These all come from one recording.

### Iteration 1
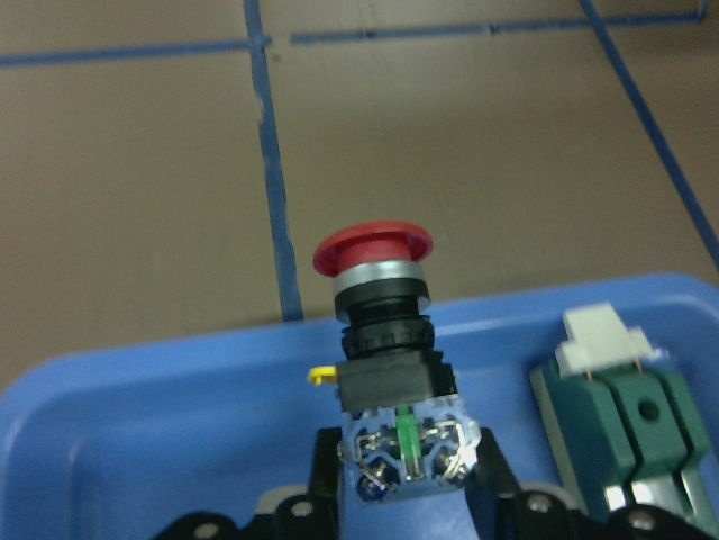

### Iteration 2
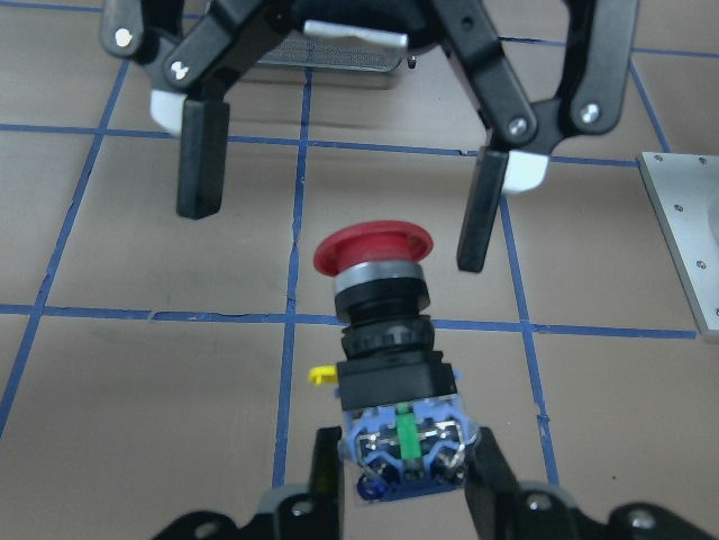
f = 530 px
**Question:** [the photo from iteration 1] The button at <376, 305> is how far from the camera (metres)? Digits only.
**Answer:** 0.158

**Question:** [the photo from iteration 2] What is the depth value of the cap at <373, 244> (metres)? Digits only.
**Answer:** 0.166

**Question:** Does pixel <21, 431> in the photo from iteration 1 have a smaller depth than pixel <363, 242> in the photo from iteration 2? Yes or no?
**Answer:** no

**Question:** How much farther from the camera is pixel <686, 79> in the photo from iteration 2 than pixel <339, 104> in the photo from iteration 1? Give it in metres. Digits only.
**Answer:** 0.387

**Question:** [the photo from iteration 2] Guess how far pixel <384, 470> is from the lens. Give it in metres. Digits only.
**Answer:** 0.141

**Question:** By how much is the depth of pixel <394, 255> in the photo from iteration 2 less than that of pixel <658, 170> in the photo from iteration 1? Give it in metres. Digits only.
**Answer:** 0.151

